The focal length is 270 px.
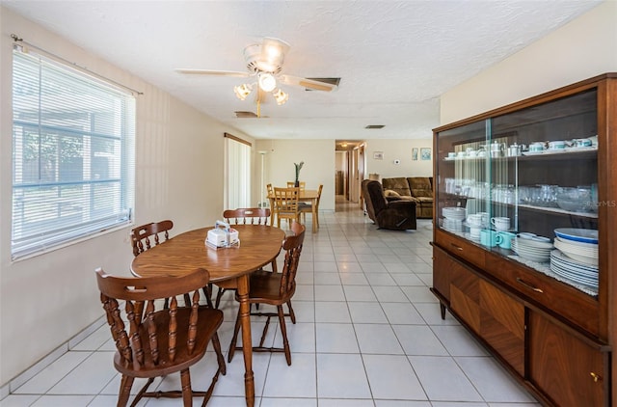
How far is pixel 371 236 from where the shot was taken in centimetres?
521

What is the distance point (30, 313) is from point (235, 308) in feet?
4.40

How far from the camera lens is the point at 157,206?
3.02m

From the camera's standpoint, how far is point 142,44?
1930 millimetres

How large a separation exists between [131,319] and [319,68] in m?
2.23

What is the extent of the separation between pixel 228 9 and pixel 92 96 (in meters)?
1.38

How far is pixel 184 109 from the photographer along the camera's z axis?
3.60 metres

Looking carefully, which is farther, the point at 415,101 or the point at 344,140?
the point at 344,140

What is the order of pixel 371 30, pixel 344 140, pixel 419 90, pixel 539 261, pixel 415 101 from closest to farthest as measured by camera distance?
pixel 539 261, pixel 371 30, pixel 419 90, pixel 415 101, pixel 344 140

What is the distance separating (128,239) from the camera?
2.49 metres

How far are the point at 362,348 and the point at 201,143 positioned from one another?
3620mm

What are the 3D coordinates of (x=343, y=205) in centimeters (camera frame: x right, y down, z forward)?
(125, 9, 961)

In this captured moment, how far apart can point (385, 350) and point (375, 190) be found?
4063 millimetres

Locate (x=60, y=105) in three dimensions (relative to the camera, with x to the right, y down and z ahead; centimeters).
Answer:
(-164, -65, 179)

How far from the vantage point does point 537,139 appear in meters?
1.61

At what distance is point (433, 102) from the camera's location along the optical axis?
11.7ft

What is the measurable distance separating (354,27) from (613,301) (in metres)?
1.82

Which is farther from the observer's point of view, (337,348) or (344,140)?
(344,140)

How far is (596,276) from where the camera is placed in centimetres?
112

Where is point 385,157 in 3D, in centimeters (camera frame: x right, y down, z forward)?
(226, -135, 799)

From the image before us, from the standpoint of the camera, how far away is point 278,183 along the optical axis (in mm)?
8203

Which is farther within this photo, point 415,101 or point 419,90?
point 415,101

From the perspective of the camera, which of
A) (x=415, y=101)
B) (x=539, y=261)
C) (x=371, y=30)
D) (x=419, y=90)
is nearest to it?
(x=539, y=261)
